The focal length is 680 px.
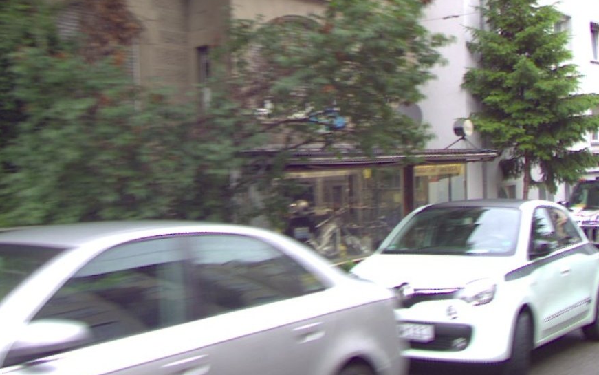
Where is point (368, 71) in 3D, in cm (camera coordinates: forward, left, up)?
(806, -75, 129)

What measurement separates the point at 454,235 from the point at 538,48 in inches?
576

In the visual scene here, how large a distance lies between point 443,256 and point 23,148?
5.72 meters

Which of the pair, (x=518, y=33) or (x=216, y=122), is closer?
(x=216, y=122)

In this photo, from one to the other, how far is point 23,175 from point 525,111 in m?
16.0

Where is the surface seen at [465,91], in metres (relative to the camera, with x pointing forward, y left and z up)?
(21.82, -4.90, 2.82)

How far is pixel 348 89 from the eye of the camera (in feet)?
32.0

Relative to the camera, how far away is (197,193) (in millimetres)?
8674

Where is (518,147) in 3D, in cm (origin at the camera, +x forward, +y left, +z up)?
(2135, -627, 114)

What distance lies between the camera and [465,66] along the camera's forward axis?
2176 centimetres

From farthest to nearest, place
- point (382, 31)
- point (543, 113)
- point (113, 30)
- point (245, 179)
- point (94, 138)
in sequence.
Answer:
point (543, 113) > point (245, 179) > point (113, 30) > point (382, 31) > point (94, 138)

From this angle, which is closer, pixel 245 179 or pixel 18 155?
pixel 18 155

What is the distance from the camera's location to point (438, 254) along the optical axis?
655cm

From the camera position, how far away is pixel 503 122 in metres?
20.6

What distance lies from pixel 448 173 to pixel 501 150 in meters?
3.70

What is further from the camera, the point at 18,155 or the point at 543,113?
the point at 543,113

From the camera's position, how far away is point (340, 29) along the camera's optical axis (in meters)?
7.57

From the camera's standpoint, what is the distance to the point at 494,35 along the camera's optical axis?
21.4 meters

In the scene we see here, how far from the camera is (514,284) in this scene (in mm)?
6057

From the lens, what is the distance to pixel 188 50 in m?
12.9

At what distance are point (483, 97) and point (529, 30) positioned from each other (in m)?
2.38

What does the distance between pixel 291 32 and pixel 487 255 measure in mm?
4151

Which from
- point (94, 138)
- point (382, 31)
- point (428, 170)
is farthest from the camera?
point (428, 170)
